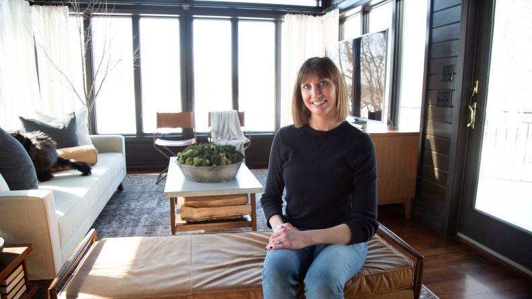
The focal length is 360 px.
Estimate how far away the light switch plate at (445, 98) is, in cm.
275.2
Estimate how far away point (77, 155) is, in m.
3.215
